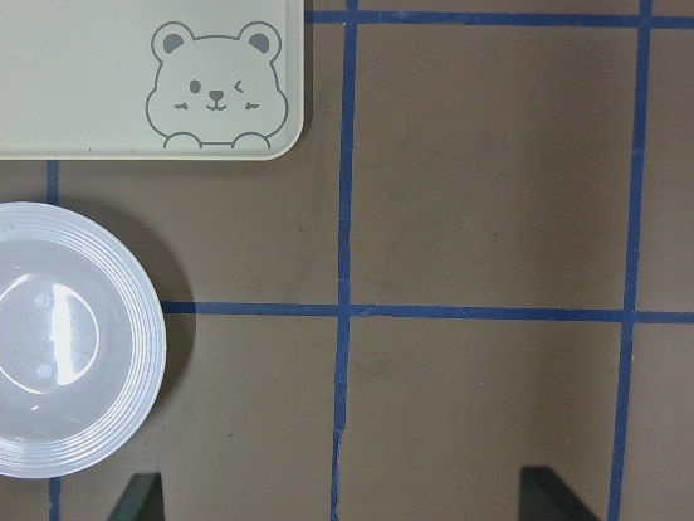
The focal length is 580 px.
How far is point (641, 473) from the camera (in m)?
0.50
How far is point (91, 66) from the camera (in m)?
0.48
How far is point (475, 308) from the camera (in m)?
0.49
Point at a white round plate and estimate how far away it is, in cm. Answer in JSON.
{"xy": [30, 331], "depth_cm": 49.1}
